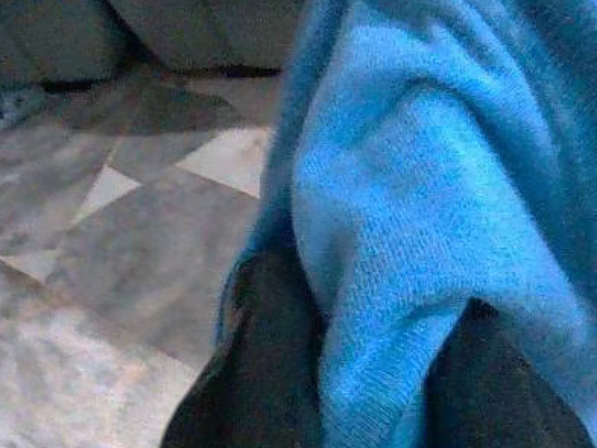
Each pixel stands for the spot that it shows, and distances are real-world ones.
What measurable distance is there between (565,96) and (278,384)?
0.200 ft

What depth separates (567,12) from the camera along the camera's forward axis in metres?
0.089

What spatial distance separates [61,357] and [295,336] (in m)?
0.994

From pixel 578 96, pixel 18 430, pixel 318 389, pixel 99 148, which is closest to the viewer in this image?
pixel 318 389

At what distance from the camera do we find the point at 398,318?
67 mm

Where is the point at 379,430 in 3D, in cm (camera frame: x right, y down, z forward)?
(0.8, 2.1, 6.3)

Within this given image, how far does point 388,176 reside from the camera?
0.078 meters

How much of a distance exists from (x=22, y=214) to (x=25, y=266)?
0.119 metres

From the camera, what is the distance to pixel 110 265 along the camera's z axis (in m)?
1.042

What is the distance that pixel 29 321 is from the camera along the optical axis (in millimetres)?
1022

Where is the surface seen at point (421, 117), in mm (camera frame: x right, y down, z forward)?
(17, -14, 83)

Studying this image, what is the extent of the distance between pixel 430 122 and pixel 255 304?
1.33 inches

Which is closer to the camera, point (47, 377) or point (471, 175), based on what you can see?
point (471, 175)

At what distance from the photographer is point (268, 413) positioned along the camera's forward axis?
0.061 meters

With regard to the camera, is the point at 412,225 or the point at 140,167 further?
the point at 140,167

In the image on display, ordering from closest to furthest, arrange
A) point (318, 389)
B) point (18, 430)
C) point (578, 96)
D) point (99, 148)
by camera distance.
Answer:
point (318, 389) → point (578, 96) → point (18, 430) → point (99, 148)

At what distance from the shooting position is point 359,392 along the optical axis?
64 mm

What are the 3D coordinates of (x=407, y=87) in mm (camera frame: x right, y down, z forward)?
(15, -19, 87)

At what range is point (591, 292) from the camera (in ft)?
0.307

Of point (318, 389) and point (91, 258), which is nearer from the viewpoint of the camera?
point (318, 389)

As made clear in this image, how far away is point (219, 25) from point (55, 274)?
1.675 ft

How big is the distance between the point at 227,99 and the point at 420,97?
3.706 feet

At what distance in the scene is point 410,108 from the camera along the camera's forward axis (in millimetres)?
85
